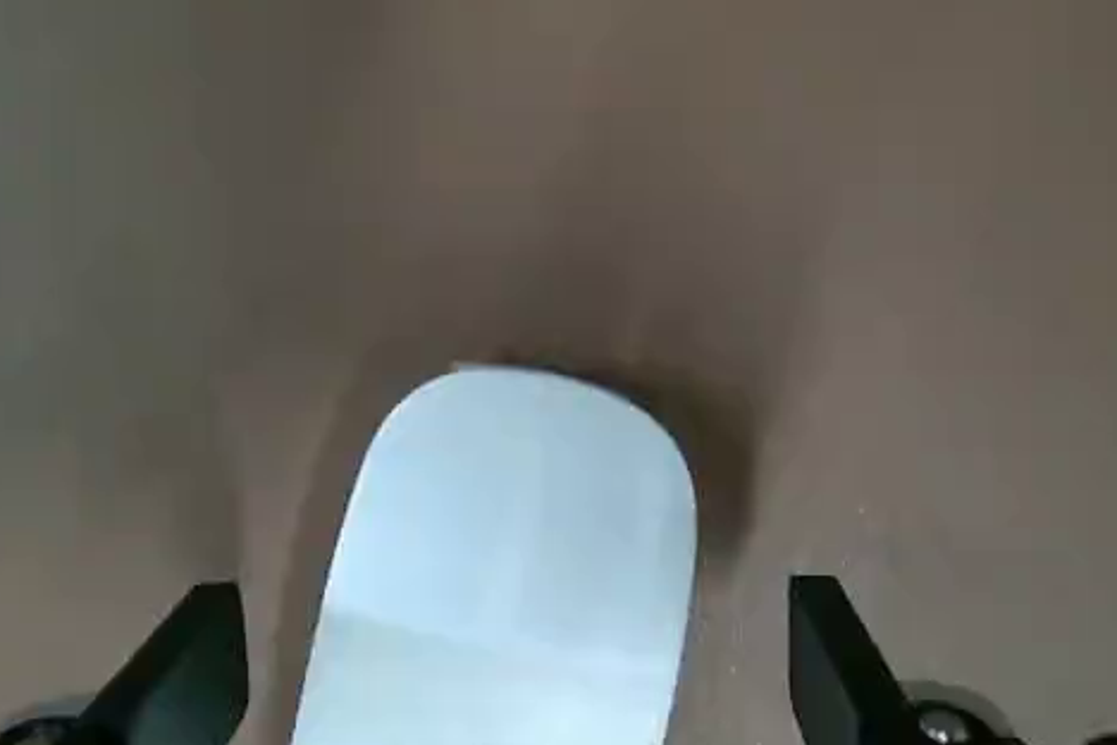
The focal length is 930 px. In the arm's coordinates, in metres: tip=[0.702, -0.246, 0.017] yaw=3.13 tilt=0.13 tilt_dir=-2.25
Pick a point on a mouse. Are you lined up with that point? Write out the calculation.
Mouse: pixel (502, 622)
Spot straight below the gripper: (525, 588)
Error right in the picture: about -0.004 m
Error up in the picture: about -0.003 m
Picture right, in the arm's axes = (cos(yaw), sin(yaw)) = (cos(3.13), sin(3.13)) = (-1.000, 0.012)
Picture up, in the arm's axes = (-sin(yaw), cos(yaw)) = (-0.012, -1.000)
Move = error right * picture right + error up * picture up = -0.004 * (-1.000, 0.012) + (-0.003) * (-0.012, -1.000) = (0.004, 0.003) m
Target = tip + move = (0.702, -0.246) + (0.004, 0.003) = (0.706, -0.243) m
Distance to move = sqrt(0.004^2 + 0.003^2) = 0.005 m
Lined up (within 0.02 m)? 0.005 < 0.02, so yes
